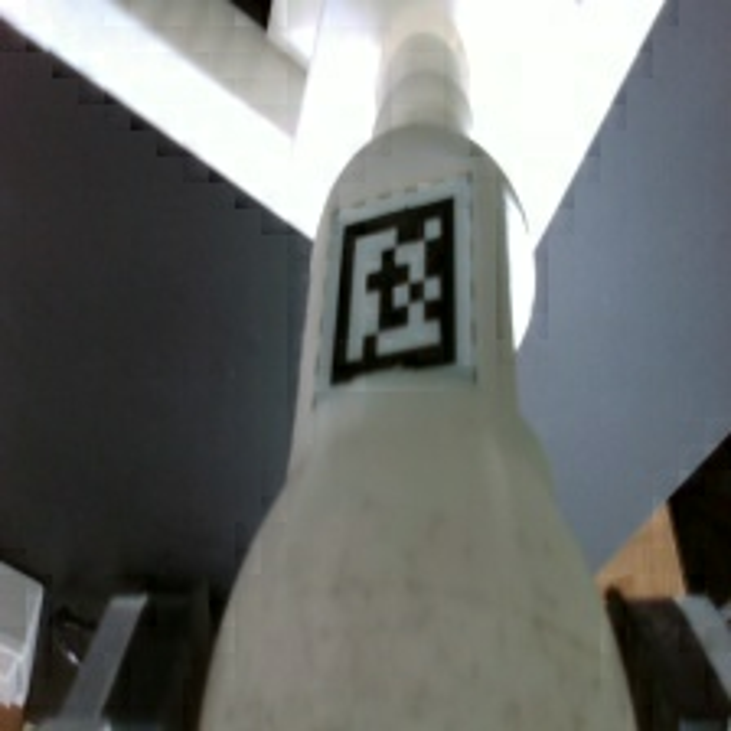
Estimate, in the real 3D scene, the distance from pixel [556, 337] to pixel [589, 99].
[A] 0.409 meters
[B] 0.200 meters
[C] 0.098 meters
[C]
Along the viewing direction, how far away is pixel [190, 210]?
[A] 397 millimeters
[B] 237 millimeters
[B]
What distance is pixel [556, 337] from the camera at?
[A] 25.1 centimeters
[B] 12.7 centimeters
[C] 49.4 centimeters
[A]
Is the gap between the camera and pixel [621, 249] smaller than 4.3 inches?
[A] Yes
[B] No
[B]
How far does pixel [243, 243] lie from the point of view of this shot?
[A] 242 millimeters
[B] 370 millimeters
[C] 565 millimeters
[A]
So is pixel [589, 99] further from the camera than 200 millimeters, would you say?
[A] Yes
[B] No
[B]
